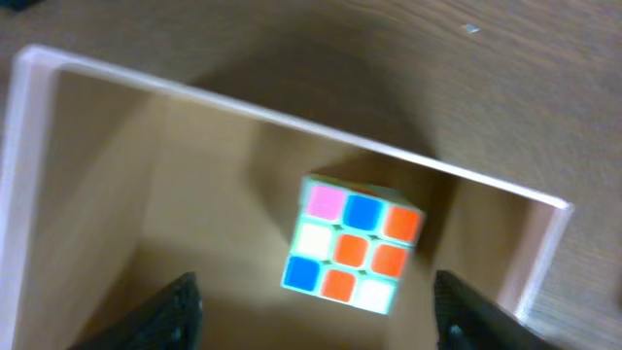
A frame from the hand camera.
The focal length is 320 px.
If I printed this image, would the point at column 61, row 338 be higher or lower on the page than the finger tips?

lower

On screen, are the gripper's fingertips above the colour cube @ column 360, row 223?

no

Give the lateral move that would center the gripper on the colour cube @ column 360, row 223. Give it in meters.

0.025m right

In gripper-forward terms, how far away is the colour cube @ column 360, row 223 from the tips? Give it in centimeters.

5.9cm

